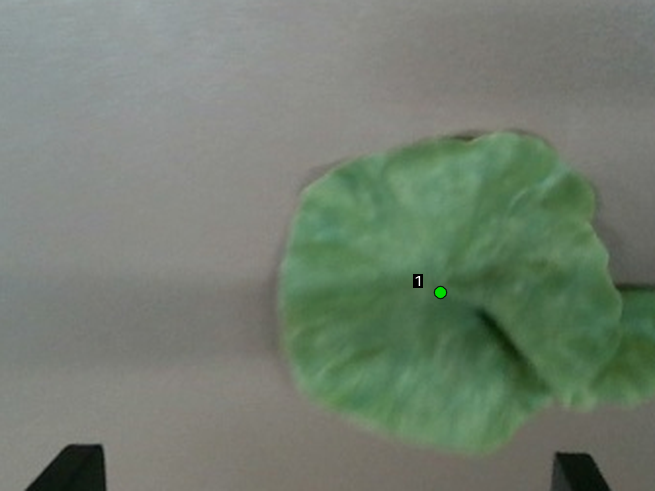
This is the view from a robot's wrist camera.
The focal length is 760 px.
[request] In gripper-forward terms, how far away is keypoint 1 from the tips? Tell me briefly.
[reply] About 93 mm, forward only.
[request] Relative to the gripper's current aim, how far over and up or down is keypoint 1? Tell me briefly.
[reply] Roughly 31 mm to the right and 24 mm up.
